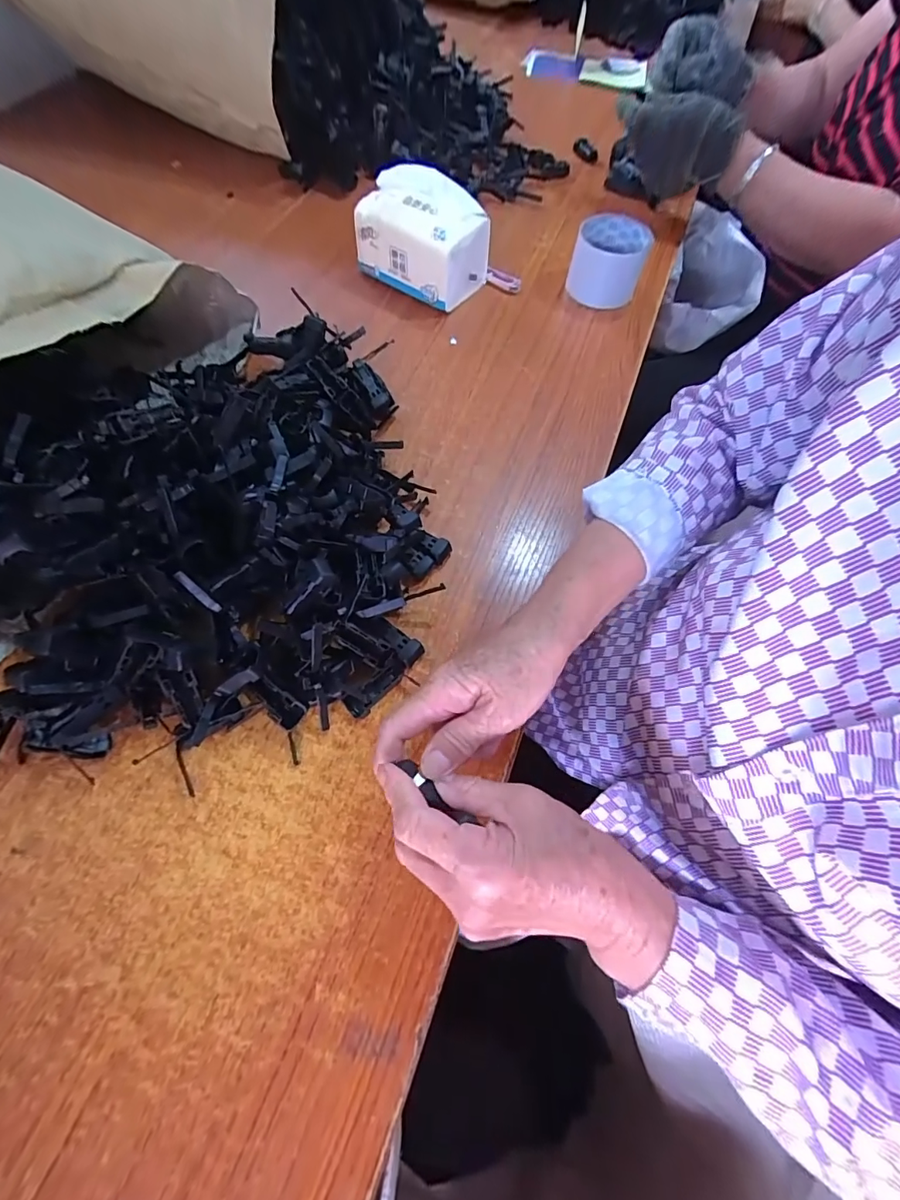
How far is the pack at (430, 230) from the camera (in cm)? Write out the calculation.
Edges: (421, 164), (421, 302)
True size: about 16.2 cm
Apparent size = 302 - 164 = 138 px
Focal length: about 460 px
Depth = focal length * true size / apparent size = 460 * 16.2 / 138 = 54.0 cm
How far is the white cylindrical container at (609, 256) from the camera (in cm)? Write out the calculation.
Edges: (623, 214), (592, 309)
True size: about 12.2 cm
Apparent size = sqrt((623 - 592)^2 + (309 - 214)^2) = 100 px
Depth = focal length * true size / apparent size = 460 * 12.2 / 100 = 56.1 cm
